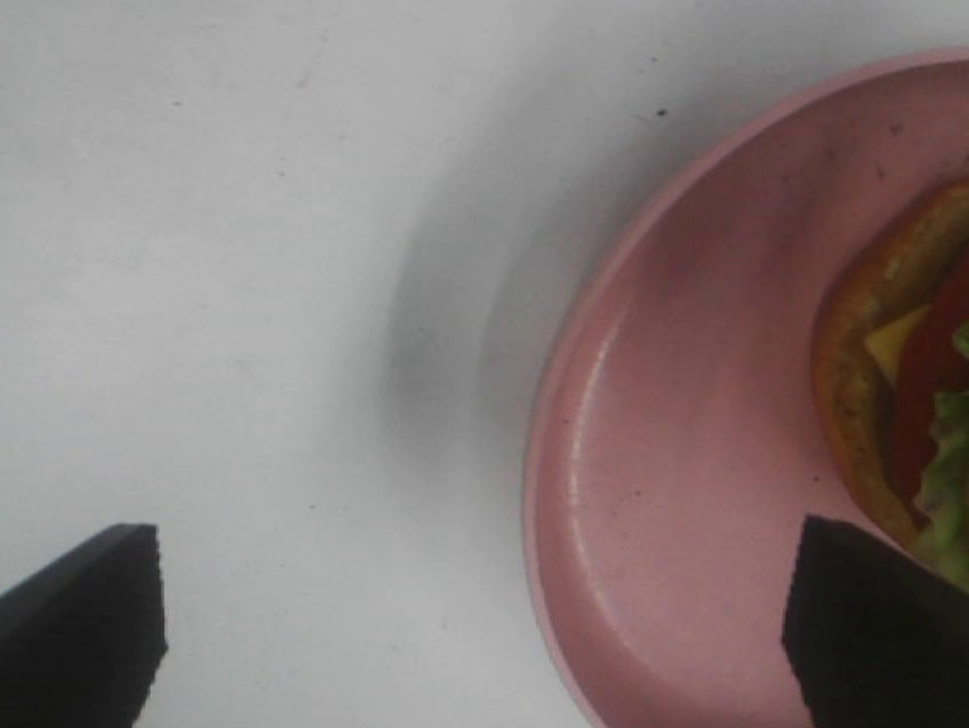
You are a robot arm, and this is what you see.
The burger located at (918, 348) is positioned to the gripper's right.
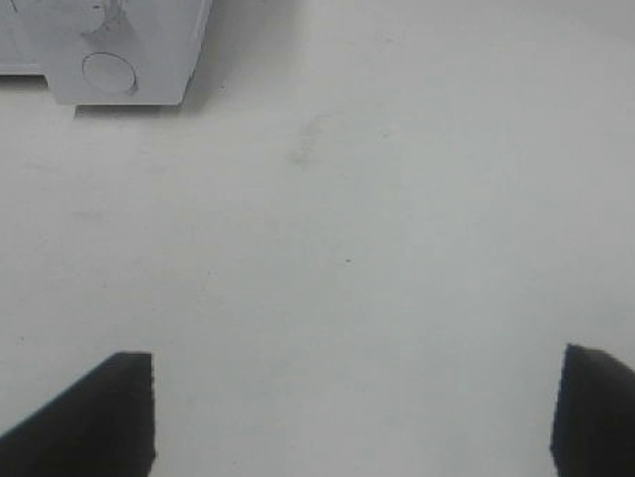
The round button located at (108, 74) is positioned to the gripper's left.
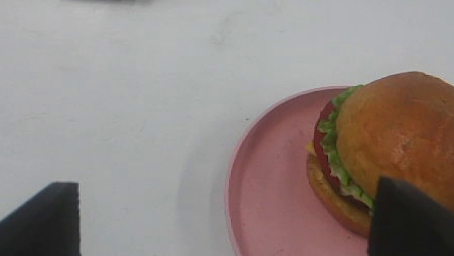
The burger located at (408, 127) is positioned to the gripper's right.
